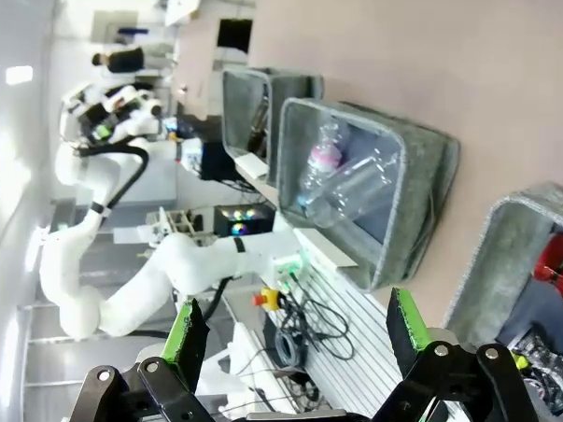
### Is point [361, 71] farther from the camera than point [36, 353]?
no

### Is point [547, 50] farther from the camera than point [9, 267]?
no

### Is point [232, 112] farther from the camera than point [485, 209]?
yes

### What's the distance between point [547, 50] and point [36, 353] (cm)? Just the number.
376.9

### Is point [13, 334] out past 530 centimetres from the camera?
no

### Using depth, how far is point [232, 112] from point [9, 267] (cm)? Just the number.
348.7

